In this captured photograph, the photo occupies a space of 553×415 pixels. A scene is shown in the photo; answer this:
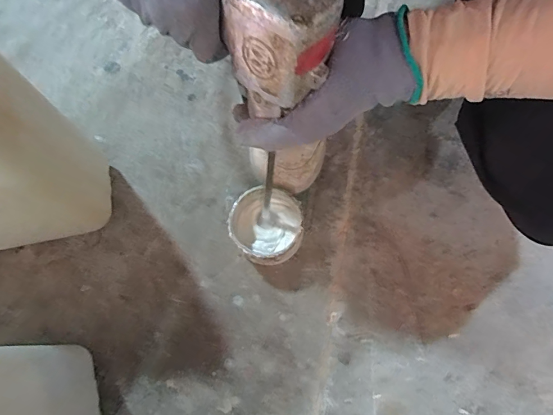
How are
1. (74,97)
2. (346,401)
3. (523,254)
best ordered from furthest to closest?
1. (74,97)
2. (523,254)
3. (346,401)

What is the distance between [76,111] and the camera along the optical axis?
1.733 ft

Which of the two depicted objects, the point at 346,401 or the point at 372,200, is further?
the point at 372,200

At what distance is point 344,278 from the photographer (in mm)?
436

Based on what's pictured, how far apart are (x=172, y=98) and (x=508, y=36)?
0.424m

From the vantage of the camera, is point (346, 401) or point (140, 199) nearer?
point (346, 401)

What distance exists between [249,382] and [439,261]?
25.7 centimetres

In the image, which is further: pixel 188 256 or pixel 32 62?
pixel 32 62

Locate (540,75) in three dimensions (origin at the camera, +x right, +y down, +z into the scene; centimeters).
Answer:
(15.3, -7.6, 21.5)

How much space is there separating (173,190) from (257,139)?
9.44 inches

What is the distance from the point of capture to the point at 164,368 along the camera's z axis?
1.355 feet

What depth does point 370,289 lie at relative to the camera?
1.413 feet

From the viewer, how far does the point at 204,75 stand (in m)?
0.531

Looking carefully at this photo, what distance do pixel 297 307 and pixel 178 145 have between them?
26.4 cm

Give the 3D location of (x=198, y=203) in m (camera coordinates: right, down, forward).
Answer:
(-0.099, -0.005, 0.472)

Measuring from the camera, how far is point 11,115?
0.282m

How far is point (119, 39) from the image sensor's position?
0.557 meters

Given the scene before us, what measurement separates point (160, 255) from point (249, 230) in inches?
4.48

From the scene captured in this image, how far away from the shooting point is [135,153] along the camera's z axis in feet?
1.640

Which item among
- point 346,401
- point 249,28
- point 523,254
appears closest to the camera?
point 249,28

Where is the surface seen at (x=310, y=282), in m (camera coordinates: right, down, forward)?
(0.040, 0.088, 0.437)

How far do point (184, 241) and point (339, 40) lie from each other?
0.302 metres

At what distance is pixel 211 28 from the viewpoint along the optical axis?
0.237 metres
